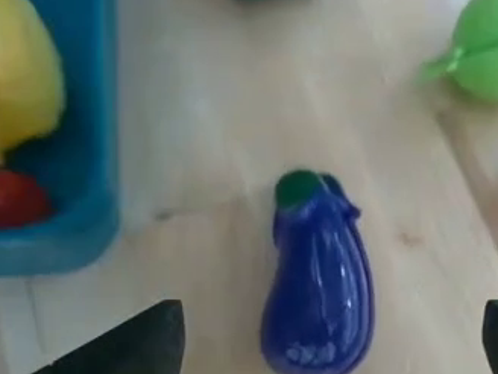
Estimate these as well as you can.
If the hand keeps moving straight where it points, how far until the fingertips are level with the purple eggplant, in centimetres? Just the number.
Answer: 3.8
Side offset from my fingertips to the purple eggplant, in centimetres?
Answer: 0.6 left
